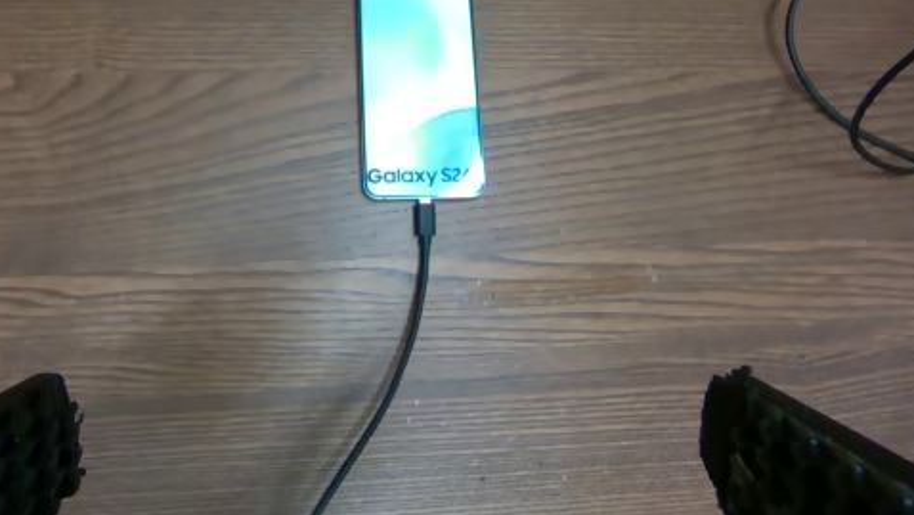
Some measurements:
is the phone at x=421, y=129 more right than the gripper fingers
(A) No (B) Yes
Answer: B
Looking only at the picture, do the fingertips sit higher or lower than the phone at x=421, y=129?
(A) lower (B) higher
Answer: A
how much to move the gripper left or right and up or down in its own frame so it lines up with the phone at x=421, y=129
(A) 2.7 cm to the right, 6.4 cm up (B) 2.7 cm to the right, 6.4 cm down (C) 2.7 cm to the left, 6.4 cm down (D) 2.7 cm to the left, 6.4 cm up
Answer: B
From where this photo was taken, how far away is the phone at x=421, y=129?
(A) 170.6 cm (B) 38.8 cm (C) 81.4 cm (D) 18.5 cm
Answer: B
